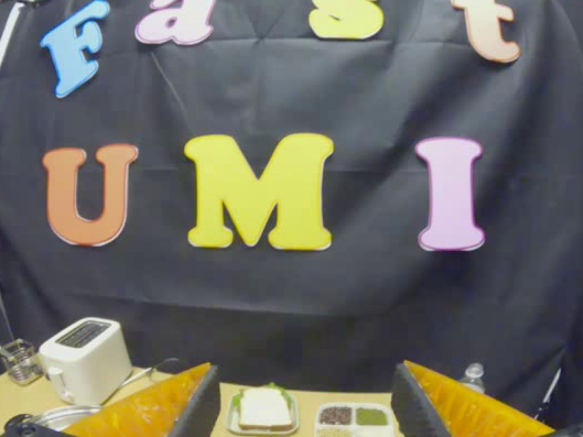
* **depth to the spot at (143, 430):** 8.6 cm
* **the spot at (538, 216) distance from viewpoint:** 75.2 cm
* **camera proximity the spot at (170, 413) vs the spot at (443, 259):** the spot at (170, 413)
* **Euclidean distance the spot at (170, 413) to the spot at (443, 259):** 81.3 cm
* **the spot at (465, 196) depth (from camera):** 77.8 cm
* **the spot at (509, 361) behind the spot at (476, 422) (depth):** 70.2 cm
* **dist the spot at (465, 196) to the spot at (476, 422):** 79.1 cm
